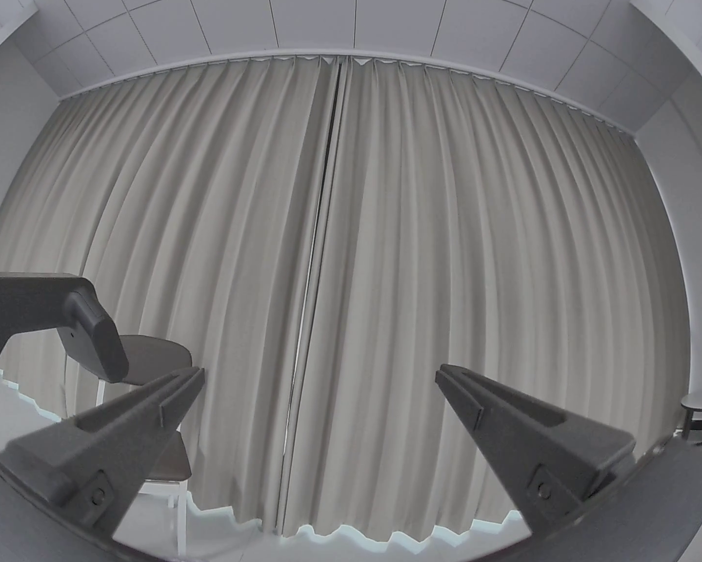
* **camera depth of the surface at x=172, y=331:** 0.979 m.
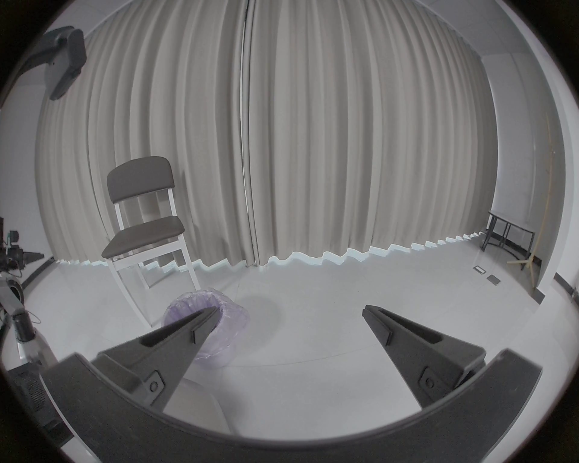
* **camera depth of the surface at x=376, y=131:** 0.804 m.
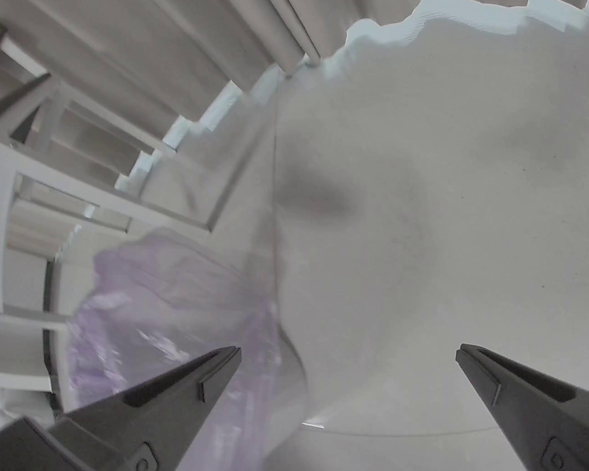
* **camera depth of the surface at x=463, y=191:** 0.244 m.
